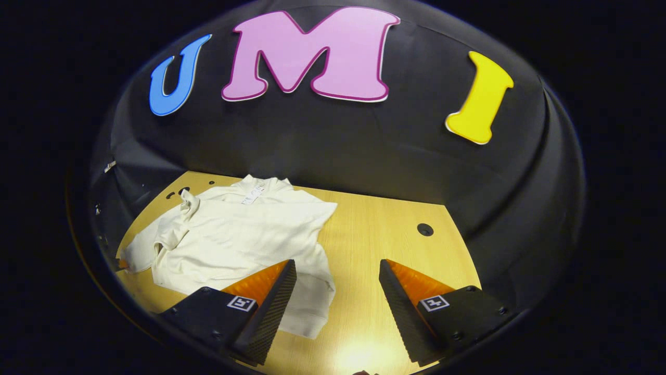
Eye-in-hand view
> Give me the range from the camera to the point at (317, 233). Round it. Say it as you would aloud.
thirty-eight centimetres
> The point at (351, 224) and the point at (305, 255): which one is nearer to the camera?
the point at (305, 255)
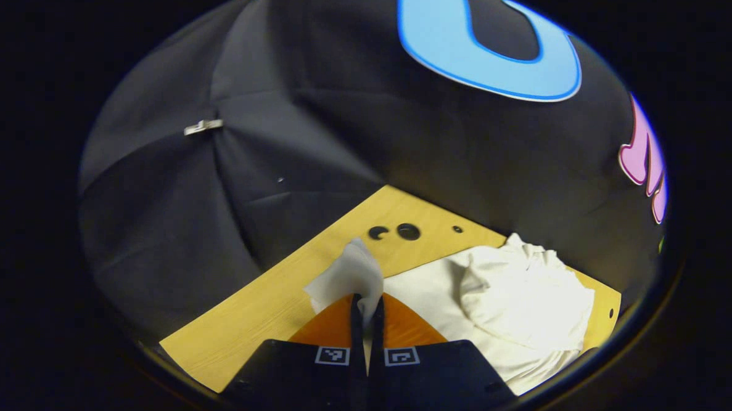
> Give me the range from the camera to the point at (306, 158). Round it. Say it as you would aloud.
fifty centimetres
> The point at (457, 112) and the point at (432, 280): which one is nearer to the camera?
the point at (457, 112)
